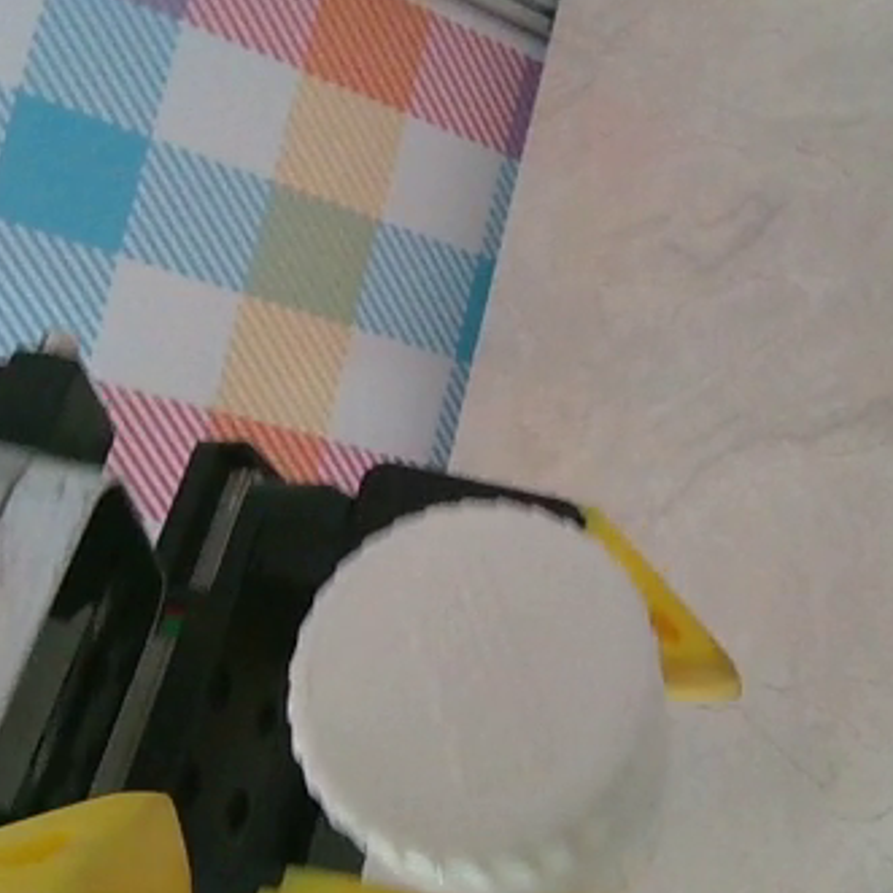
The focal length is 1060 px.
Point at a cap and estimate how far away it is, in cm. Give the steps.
Position in the image: (473, 700)
Edge pixels: (292, 659), (667, 745)
Apparent size = sqrt((667 - 292)**2 + (745 - 659)**2) = 385 px
Physical size ~ 4.2 cm
Depth = focal length * physical size / apparent size = 1060 * 4.2 / 385 = 11.6 cm
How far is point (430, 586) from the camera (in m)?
0.12
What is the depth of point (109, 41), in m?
0.73
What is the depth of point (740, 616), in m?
0.46
